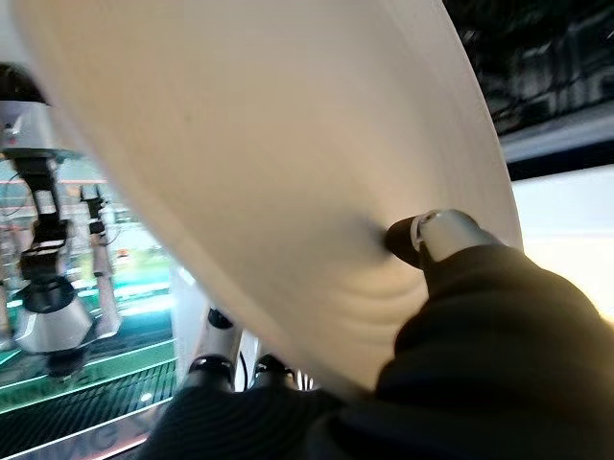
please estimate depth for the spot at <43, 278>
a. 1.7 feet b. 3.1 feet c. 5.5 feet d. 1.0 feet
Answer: c.
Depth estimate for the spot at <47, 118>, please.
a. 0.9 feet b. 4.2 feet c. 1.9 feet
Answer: b.
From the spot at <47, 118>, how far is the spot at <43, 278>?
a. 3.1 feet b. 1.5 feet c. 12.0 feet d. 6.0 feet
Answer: a.
